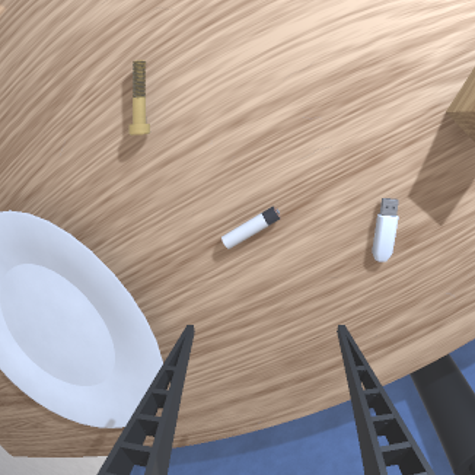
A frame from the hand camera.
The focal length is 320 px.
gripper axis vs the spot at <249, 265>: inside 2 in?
yes
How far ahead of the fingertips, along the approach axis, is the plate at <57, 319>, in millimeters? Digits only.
95
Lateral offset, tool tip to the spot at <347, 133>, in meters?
right: 0.056
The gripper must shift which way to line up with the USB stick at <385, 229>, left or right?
right
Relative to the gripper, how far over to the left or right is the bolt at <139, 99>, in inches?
left: 3.4
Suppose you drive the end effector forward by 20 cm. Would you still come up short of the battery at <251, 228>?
no
